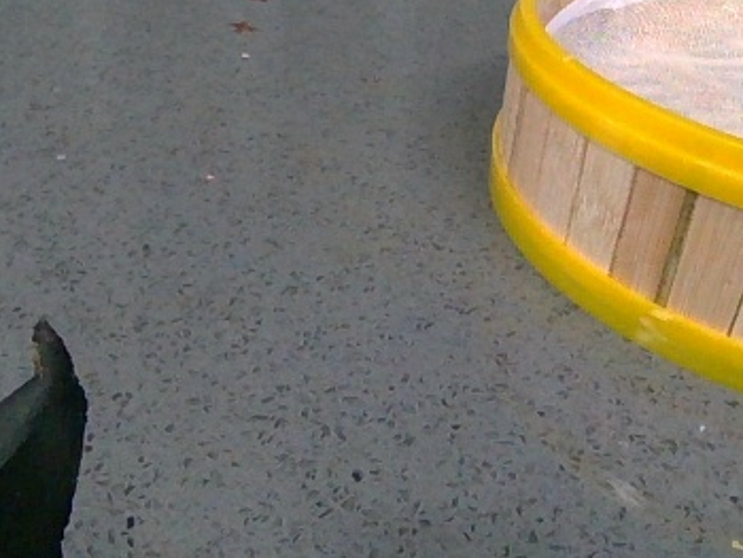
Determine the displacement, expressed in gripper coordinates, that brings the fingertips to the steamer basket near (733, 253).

It's 86 millimeters right, 44 millimeters down and 99 millimeters forward.

